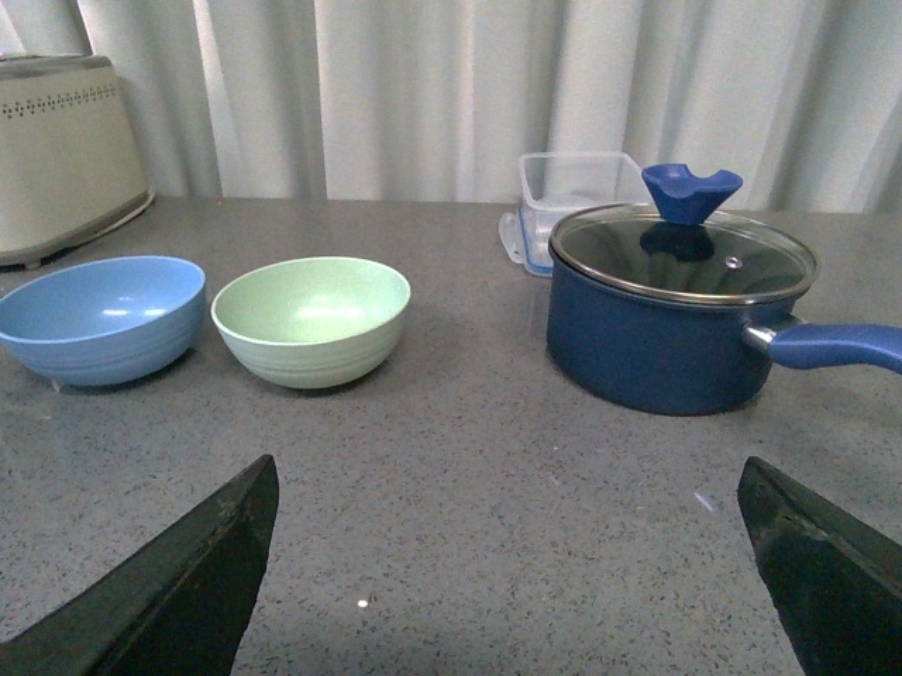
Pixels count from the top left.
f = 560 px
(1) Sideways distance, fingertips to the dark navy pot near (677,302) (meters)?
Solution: 0.120 meters to the right
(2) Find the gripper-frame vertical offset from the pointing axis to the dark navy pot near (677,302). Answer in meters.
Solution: 0.069 meters down
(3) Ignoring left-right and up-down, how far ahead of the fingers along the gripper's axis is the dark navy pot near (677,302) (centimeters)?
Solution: 21.4 centimeters
